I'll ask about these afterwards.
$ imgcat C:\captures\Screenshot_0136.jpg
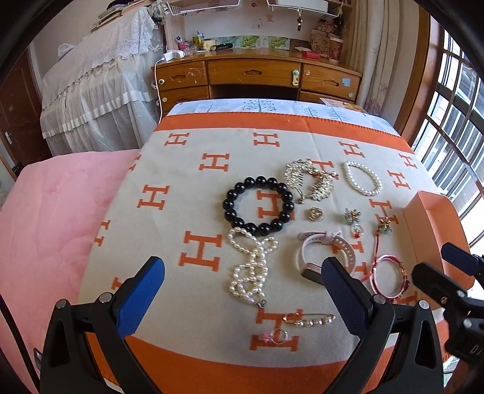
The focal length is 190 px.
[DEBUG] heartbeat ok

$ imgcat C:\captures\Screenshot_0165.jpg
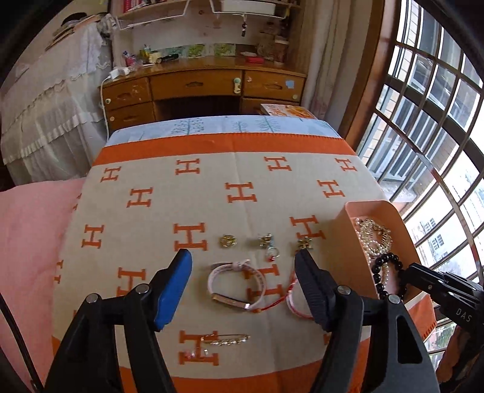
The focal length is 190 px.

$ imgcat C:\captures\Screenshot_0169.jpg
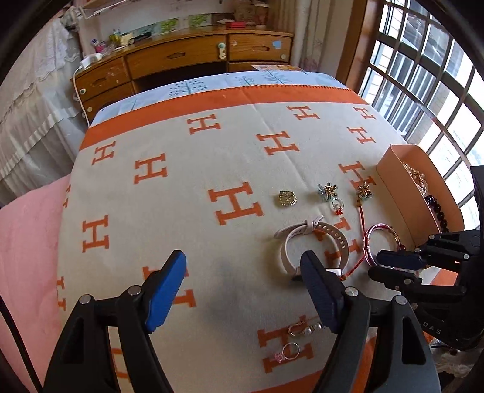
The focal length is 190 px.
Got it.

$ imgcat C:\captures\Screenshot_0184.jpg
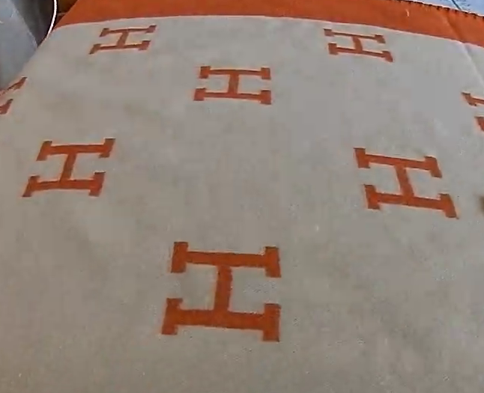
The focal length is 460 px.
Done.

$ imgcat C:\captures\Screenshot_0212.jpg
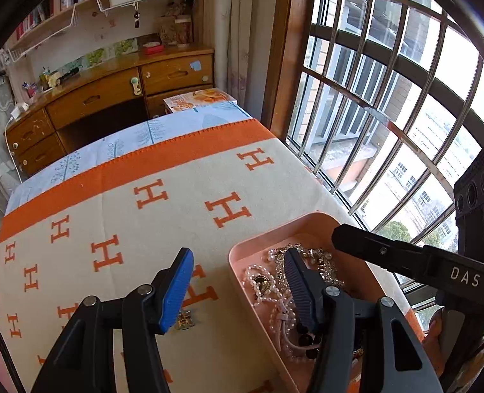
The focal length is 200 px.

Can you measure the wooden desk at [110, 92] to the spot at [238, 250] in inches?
The vector from the wooden desk at [110, 92] to the spot at [238, 250] has a length of 35.3 inches.
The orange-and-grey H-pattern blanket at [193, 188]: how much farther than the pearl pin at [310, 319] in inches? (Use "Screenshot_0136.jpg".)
The extra depth of the orange-and-grey H-pattern blanket at [193, 188] over the pearl pin at [310, 319] is 4.3 inches.
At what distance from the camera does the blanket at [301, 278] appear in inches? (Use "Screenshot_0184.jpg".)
The blanket at [301, 278] sits 7.3 inches from the camera.
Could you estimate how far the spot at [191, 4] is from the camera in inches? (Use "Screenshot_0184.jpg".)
The estimated depth of the spot at [191, 4] from the camera is 15.0 inches.
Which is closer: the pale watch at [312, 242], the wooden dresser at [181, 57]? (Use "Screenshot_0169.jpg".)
Of the pale watch at [312, 242] and the wooden dresser at [181, 57], the one in front from the camera's view is the pale watch.
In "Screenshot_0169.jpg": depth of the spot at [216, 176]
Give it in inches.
From the lens, the spot at [216, 176] is about 8.4 inches away.
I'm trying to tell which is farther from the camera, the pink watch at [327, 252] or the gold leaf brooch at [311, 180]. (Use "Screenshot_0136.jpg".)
Measured from the camera, the farther of the pink watch at [327, 252] and the gold leaf brooch at [311, 180] is the gold leaf brooch.
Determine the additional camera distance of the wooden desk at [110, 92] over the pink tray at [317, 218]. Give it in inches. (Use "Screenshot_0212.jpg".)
The distance from the camera to the wooden desk at [110, 92] minus the distance to the pink tray at [317, 218] comes out to 16.6 inches.
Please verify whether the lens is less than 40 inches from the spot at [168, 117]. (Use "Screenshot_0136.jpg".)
Yes.
